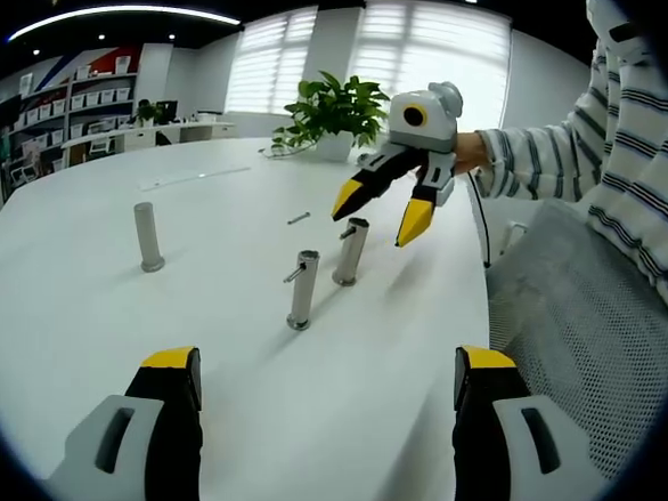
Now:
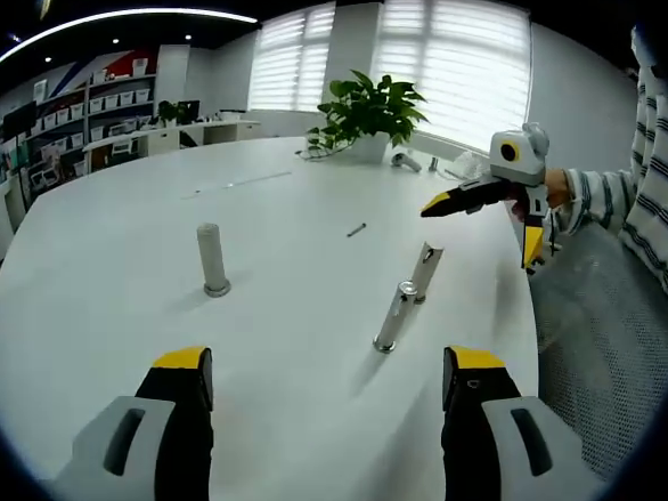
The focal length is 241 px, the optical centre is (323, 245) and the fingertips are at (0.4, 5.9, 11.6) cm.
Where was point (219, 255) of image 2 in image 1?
[153, 232]
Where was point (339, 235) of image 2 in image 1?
[281, 223]
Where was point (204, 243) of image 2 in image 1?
[140, 220]
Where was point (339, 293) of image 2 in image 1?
[265, 273]
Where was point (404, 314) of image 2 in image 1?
[308, 285]
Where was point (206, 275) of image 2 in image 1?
[142, 252]
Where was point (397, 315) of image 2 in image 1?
[302, 286]
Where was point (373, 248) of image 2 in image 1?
[312, 234]
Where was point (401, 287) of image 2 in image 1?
[301, 254]
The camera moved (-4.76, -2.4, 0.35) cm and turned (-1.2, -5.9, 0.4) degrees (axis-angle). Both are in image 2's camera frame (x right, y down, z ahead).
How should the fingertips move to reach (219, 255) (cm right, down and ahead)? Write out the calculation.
Match in image 1: (153, 232)
Lens distortion: too large to triangulate
Estimated depth ≈ 19.3 cm
Right of the camera ≈ -8.9 cm
Down from the camera ≈ 0.9 cm
Offset = (right, down, depth) - fingertips = (-8.9, 0.9, 19.3) - (0.4, 5.9, 11.6) = (-9.3, -5.0, 7.7) cm
Between the fingers? no
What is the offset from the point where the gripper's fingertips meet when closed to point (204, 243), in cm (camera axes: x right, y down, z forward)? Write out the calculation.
Match in image 1: (140, 220)
Lens distortion: too large to triangulate
Estimated depth ≈ 17.7 cm
Right of the camera ≈ -9.6 cm
Down from the camera ≈ -0.1 cm
Offset = (right, down, depth) - fingertips = (-9.6, -0.1, 17.7) - (0.4, 5.9, 11.6) = (-10.0, -6.0, 6.1) cm
Between the fingers? no
